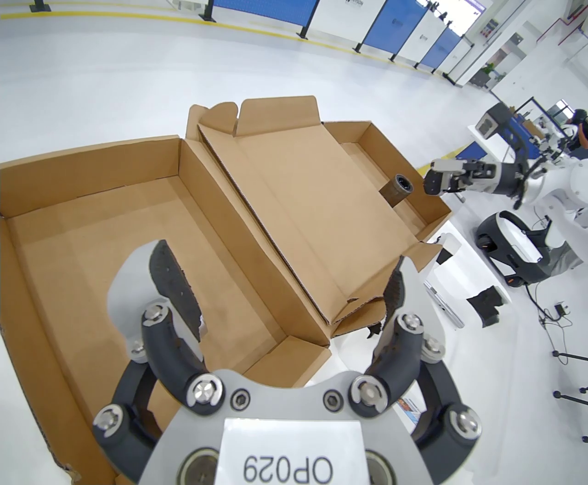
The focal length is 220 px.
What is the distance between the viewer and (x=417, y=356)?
0.238 feet

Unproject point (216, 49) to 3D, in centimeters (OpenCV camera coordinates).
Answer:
(-63.6, -178.0, 188.4)

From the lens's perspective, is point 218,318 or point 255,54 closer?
point 218,318

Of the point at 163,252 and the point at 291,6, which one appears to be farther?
the point at 291,6

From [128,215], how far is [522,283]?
2.982 meters

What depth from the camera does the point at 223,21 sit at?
2.235 metres

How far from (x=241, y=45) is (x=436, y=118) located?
133.05 inches

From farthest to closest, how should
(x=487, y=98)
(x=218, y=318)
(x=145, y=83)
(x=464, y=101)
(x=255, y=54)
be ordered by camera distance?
(x=487, y=98)
(x=464, y=101)
(x=255, y=54)
(x=145, y=83)
(x=218, y=318)

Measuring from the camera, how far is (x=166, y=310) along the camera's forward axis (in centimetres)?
7.9

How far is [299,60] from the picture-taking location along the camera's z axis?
249.5 centimetres

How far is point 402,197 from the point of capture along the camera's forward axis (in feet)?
1.539

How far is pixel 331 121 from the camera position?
468 millimetres

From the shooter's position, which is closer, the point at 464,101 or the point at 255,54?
the point at 255,54

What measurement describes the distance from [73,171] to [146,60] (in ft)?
6.265

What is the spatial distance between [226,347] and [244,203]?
0.562 ft

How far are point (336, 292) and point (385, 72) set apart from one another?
4.842 m

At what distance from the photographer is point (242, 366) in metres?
0.245

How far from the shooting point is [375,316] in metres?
0.231

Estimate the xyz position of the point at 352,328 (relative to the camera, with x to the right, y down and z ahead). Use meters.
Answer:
(0.069, 0.086, 0.229)

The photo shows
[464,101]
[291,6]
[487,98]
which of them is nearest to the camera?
[291,6]

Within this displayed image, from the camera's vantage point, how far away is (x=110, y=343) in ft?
0.673

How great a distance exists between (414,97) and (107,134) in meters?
4.556

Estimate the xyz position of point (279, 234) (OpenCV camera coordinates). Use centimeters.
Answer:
(-0.9, -1.6, 27.5)
